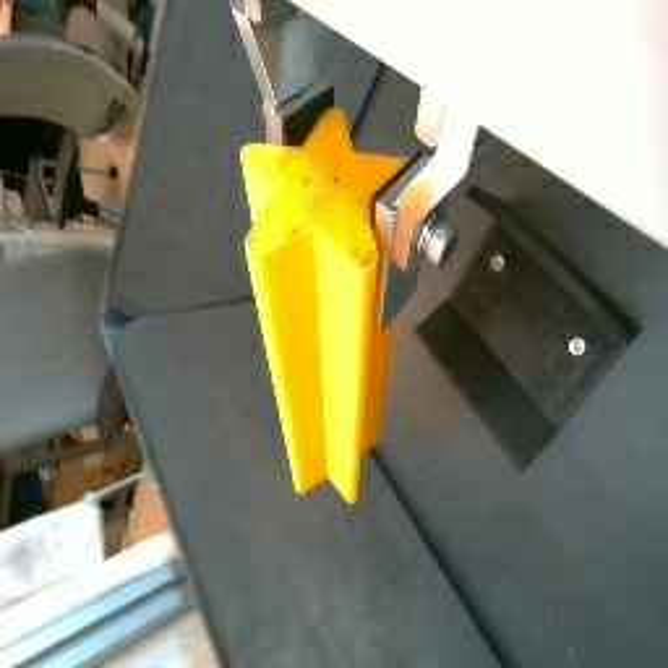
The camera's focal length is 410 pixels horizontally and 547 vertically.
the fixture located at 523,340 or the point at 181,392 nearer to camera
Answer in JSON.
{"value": "fixture located at 523,340"}

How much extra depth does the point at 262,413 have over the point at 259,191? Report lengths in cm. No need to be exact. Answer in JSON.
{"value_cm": 33}

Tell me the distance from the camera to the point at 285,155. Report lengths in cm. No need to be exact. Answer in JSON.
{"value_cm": 13}

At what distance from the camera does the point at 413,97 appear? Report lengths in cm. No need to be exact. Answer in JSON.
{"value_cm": 38}

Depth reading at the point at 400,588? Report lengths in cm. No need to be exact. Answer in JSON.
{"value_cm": 38}

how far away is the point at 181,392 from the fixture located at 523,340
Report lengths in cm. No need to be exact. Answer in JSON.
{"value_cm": 37}

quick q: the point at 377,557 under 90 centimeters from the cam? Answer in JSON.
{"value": true}

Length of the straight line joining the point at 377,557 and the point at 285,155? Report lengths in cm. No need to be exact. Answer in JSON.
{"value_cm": 34}

